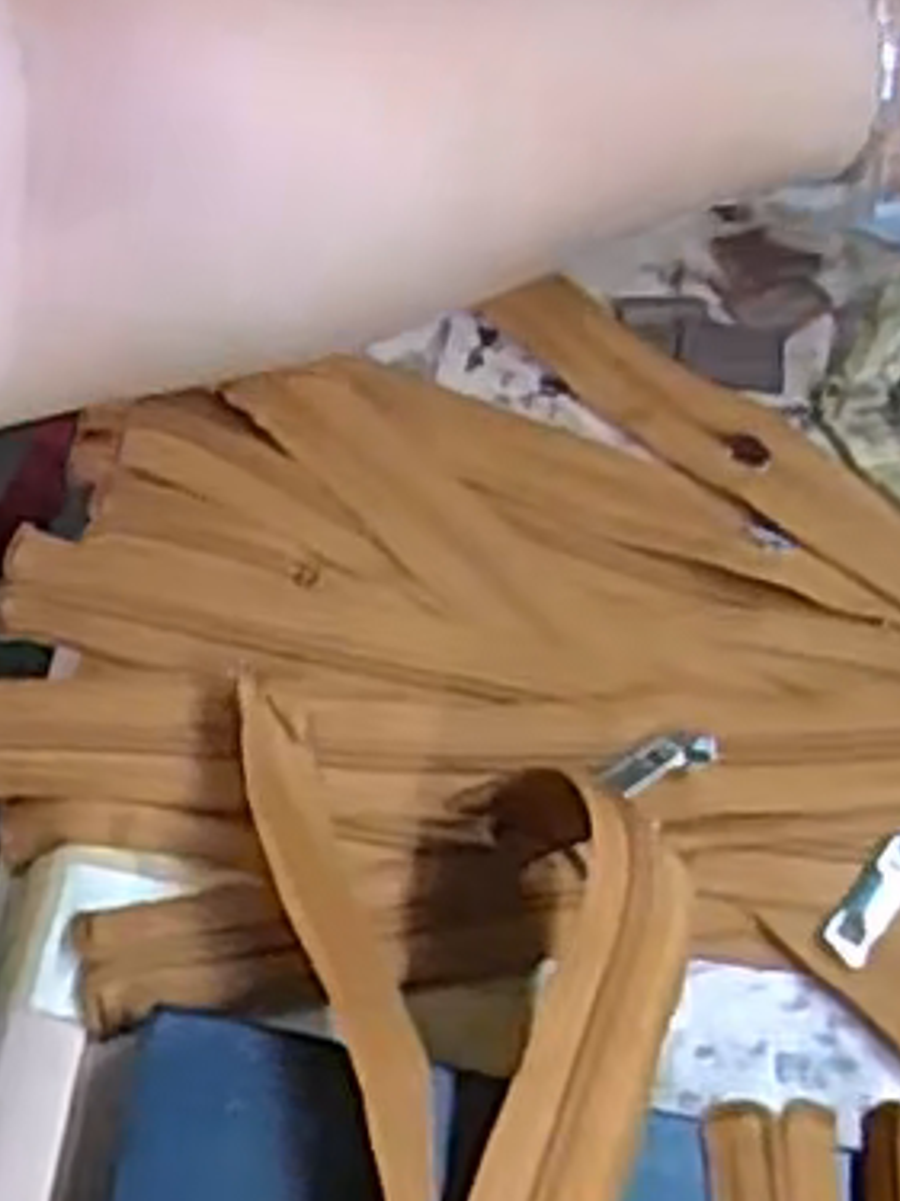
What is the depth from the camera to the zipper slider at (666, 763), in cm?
44.5
